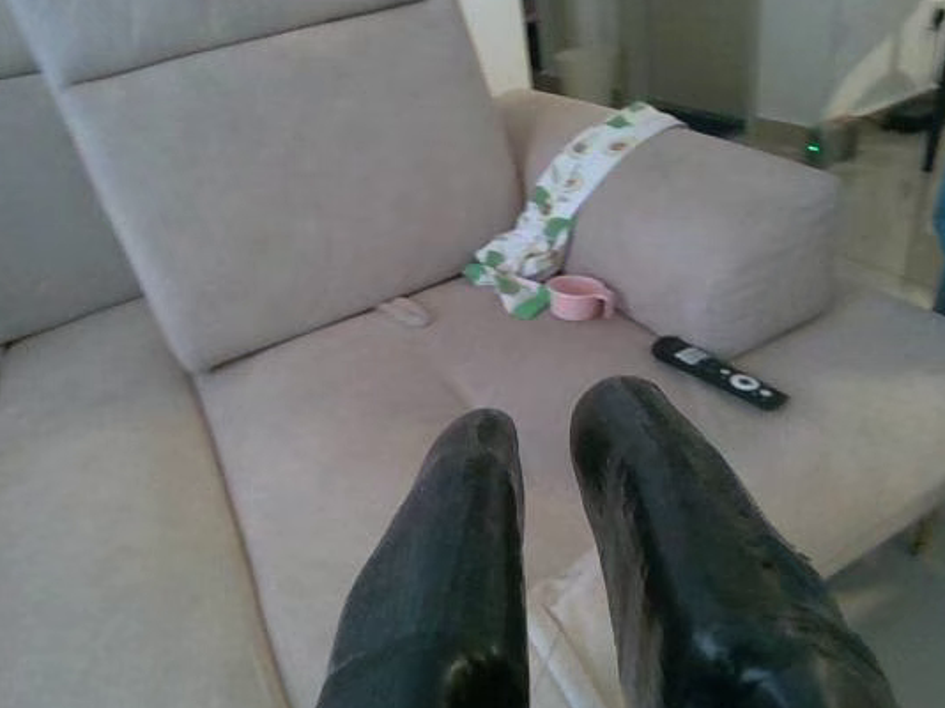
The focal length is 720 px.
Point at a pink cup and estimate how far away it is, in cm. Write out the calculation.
Location: (579, 296)
Edge pixels: (551, 297), (613, 297)
Apparent size = 613 − 551 = 62 px
Real size ≈ 8.3 cm
Distance = focal length × real size / apparent size = 720 × 8.3 / 62 = 96.4 cm
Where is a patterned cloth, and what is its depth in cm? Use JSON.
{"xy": [521, 259], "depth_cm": 107.9}
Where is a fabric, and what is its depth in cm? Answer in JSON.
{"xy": [87, 631], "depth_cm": 67.8}
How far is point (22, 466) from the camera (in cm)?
90.7
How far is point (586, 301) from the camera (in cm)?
96.0
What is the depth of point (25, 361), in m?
1.176
